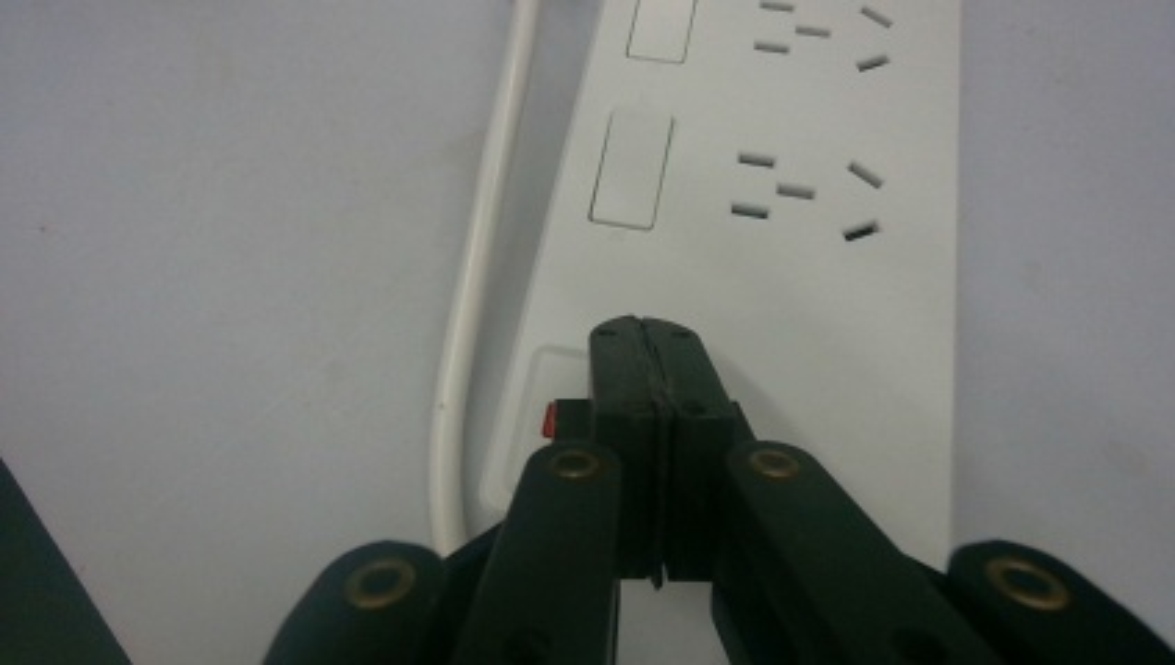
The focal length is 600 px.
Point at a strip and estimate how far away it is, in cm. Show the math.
Location: (777, 209)
Opposite edges: (537, 265), (955, 281)
Apparent size = sqrt((955 - 537)^2 + (281 - 265)^2) = 418 px
Physical size ≈ 8.6 cm
Distance from the camera = focal length * physical size / apparent size = 600 * 8.6 / 418 = 12.3 cm
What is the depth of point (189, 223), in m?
0.161
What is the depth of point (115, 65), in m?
0.180
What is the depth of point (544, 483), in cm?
6.9
